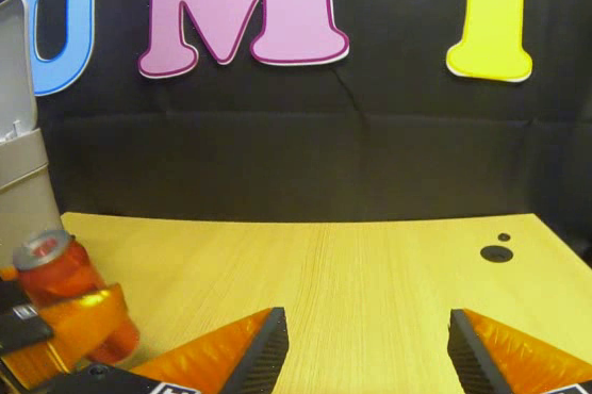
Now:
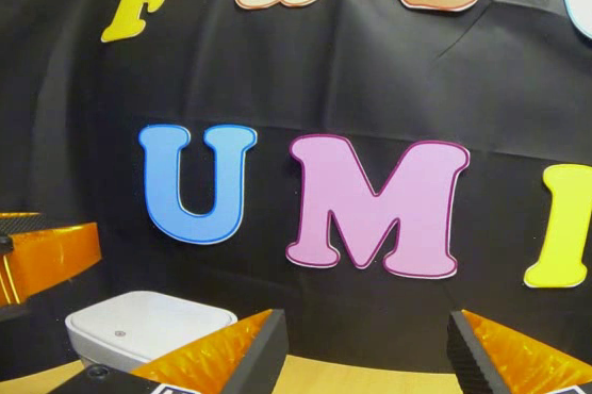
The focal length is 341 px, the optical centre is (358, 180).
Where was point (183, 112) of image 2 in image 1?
out of view
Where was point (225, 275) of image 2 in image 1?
[85, 122]
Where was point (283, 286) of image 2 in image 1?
[144, 116]
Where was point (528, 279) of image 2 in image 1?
[452, 63]
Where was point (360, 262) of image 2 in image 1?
[222, 56]
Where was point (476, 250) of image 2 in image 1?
[373, 29]
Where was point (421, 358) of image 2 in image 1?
[333, 191]
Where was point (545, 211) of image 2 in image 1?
out of view
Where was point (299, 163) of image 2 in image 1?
out of view
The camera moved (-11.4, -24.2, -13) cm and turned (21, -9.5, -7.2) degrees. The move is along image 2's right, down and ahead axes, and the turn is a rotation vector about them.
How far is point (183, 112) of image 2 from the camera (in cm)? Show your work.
Match in image 1: out of view, so can't triangulate
Estimated depth ≈ 69.8 cm
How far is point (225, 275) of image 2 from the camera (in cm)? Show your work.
Match in image 1: (85, 122)
Lens distortion: too large to triangulate
Estimated depth ≈ 73.2 cm
